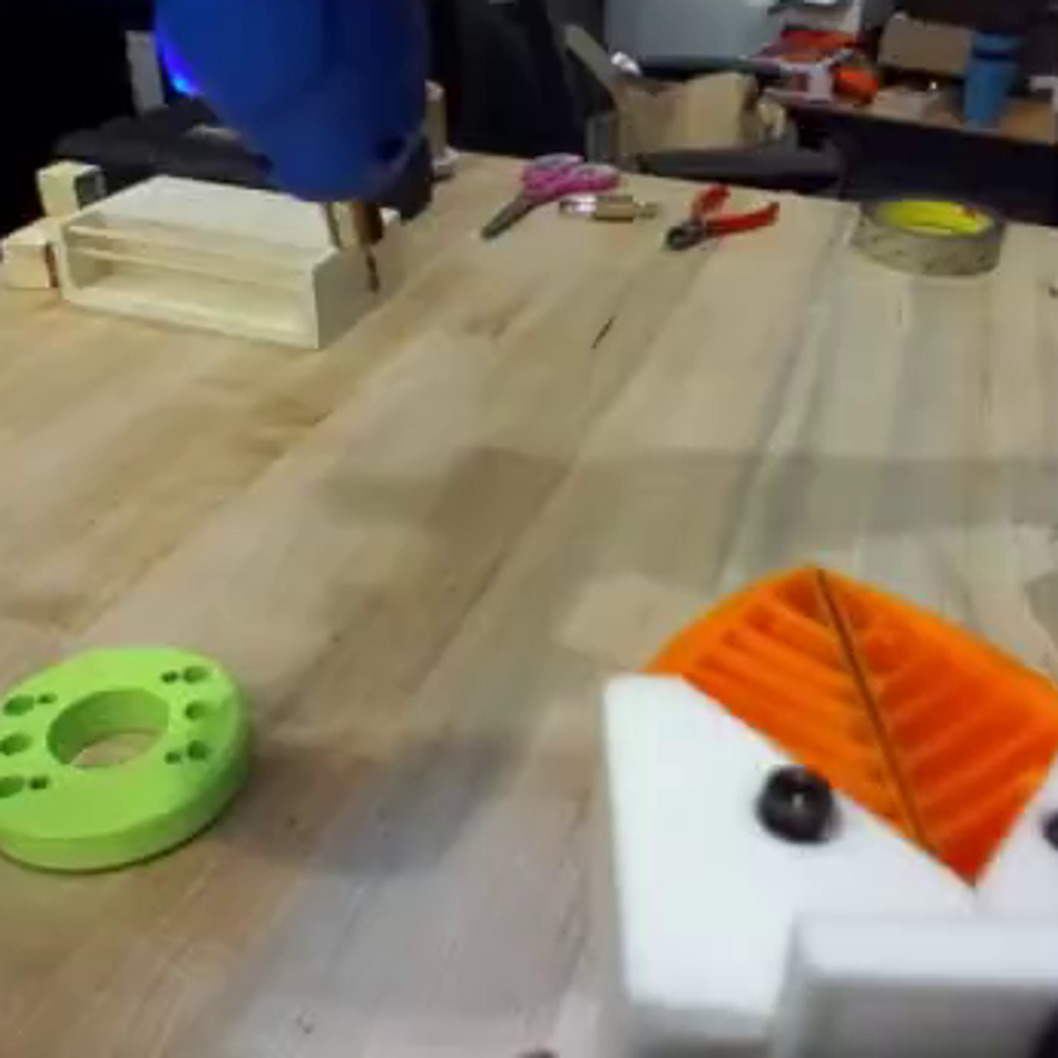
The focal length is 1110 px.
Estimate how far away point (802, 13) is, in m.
1.952
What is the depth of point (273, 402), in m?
0.604
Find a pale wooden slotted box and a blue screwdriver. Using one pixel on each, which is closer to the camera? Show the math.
Pale wooden slotted box: at (197, 261), depth ≈ 67.7 cm
Blue screwdriver: at (301, 84), depth ≈ 19.5 cm
Compare the depths: 19.5 < 67.7
Closer: blue screwdriver
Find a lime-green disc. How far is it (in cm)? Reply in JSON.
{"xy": [108, 759], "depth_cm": 37.5}
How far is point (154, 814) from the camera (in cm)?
33.7
